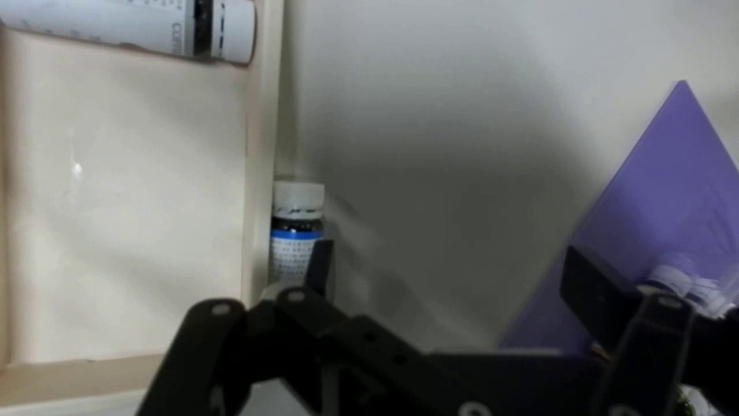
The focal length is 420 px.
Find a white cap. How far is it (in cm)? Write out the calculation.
Position in the image: (298, 195)
Endpoints: (273, 199), (324, 202)
Apparent span = sqrt((324 - 273)**2 + (202 - 199)**2) = 51 px
Actual span ~ 2.0 cm
Depth = focal length * actual span / apparent span = 420 * 2.0 / 51 = 16.5 cm
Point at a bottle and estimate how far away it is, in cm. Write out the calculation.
Position in the image: (296, 233)
Endpoints: (271, 231), (323, 234)
Apparent span = sqrt((323 - 271)**2 + (234 - 231)**2) = 52 px
Actual span ~ 2.1 cm
Depth = focal length * actual span / apparent span = 420 * 2.1 / 52 = 17.0 cm
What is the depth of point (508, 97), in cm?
22.2
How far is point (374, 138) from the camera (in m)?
0.198
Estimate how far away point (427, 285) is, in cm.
22.2
